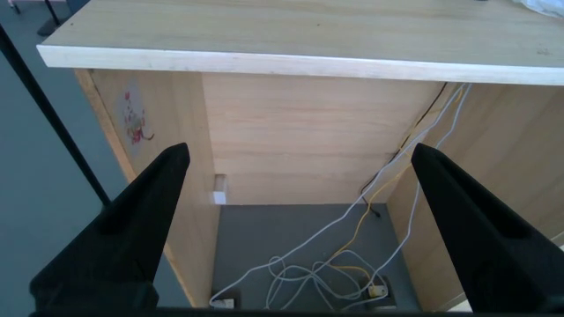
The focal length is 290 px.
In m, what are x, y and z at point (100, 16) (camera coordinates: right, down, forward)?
(-0.162, -0.135, 0.263)

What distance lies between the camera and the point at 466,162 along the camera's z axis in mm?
848

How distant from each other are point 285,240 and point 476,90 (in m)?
0.82

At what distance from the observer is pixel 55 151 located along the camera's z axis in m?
1.36

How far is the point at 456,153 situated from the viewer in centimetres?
88.7

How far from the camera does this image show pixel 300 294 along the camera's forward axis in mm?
1068

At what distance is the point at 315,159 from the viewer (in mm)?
1091

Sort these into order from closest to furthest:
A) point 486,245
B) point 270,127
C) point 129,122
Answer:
1. point 486,245
2. point 129,122
3. point 270,127

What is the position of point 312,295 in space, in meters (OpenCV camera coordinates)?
(0.114, 0.473, 1.070)

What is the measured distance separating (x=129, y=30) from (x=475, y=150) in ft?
2.90

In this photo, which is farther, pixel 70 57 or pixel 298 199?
pixel 298 199

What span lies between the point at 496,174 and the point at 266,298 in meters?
0.81

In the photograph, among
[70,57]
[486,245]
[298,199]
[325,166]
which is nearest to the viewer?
[486,245]

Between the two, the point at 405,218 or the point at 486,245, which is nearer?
the point at 486,245

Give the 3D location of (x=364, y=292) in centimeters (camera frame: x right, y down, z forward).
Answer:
(30.8, 47.0, 108.6)

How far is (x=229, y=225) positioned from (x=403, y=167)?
0.73 metres

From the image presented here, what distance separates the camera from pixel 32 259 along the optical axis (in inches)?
42.51

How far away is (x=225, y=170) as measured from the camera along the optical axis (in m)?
1.10

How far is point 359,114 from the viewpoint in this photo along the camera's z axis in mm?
946

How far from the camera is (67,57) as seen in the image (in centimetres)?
22.2

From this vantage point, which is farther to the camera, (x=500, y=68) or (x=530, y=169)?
(x=530, y=169)

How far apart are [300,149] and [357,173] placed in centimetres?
27.8

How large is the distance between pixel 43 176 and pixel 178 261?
108.7 centimetres
